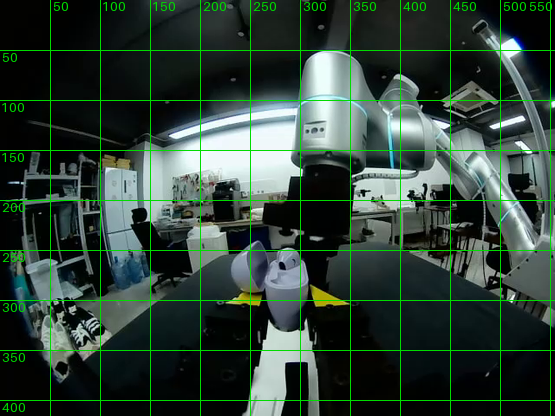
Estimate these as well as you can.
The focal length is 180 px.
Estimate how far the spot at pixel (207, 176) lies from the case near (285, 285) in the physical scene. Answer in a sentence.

The Euclidean distance from the case near (285, 285) to the spot at pixel (207, 176) measures 3.50 m.

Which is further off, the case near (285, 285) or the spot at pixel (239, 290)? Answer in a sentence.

In terms of distance to the camera, between the case near (285, 285) and the spot at pixel (239, 290) the larger belongs to the spot at pixel (239, 290).

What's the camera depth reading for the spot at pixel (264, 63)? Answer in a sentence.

Judging by eye, the spot at pixel (264, 63) is 2.08 m from the camera.

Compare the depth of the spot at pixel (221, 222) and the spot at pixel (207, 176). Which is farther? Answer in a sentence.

Of the spot at pixel (221, 222) and the spot at pixel (207, 176), the more distant from the viewpoint is the spot at pixel (207, 176).

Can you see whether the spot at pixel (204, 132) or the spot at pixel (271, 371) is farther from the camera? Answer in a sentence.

For the spot at pixel (204, 132) versus the spot at pixel (271, 371), the deeper object is the spot at pixel (204, 132).

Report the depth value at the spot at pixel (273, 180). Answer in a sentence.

Along the camera's viewing axis, the spot at pixel (273, 180) is 3.13 m out.

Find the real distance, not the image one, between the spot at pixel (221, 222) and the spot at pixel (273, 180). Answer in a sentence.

The distance of the spot at pixel (221, 222) from the spot at pixel (273, 180) is about 1.14 m.

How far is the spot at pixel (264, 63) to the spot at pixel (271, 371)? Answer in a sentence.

A string stretched from the spot at pixel (264, 63) to the spot at pixel (271, 371) would measure 3.27 m.

